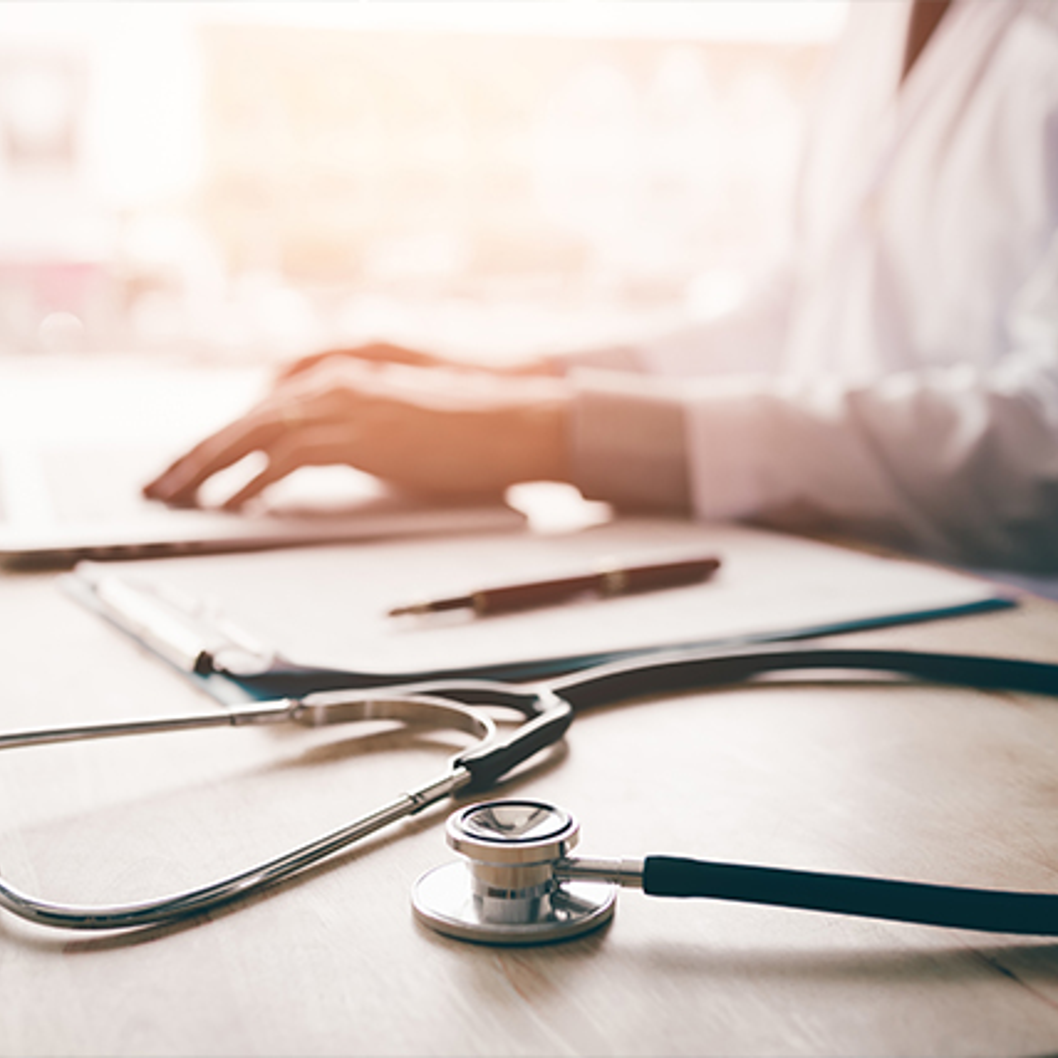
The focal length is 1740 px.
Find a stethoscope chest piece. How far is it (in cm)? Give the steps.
Position in the image: (511, 878)
Opposite edges: (419, 878), (615, 888)
Size in the image = √((615 - 419)² + (888 - 878)²) = 196 px
Physical size ≈ 4.5 cm
Depth = focal length · physical size / size in the image = 1740 · 4.5 / 196 = 39.9 cm
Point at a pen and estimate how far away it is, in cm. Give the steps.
Position in the image: (573, 588)
Opposite edges: (390, 615), (719, 566)
Size in the image = √((719 - 390)² + (615 - 566)²) = 333 px
Physical size ≈ 12.3 cm
Depth = focal length · physical size / size in the image = 1740 · 12.3 / 333 = 64.3 cm
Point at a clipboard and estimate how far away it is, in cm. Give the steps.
Position in the image: (365, 645)
Opposite edges: (68, 593), (1004, 593)
Size in the image = 1004 - 68 = 936 px
Physical size ≈ 33.4 cm
Depth = focal length · physical size / size in the image = 1740 · 33.4 / 936 = 62.1 cm
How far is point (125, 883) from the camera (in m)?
0.417
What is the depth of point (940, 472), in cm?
80.0
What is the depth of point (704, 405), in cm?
82.0
